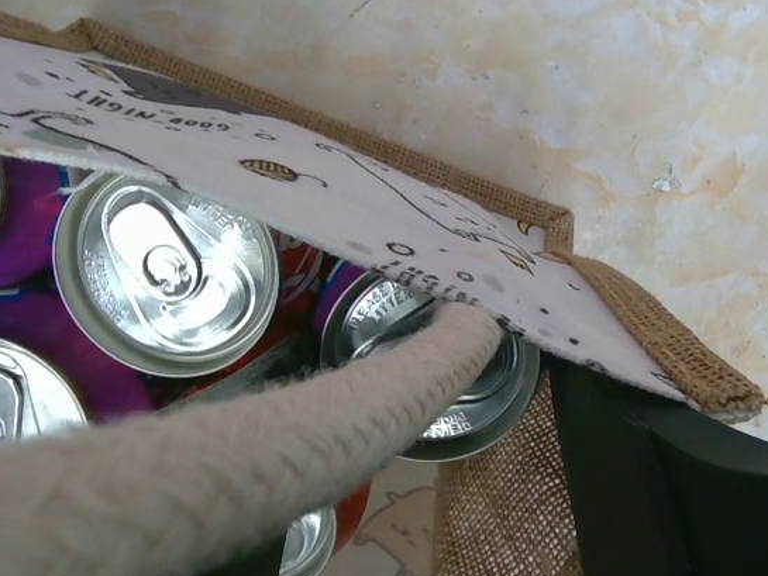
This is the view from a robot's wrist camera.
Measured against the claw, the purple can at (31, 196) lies left.
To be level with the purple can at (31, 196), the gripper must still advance 1.7 cm.
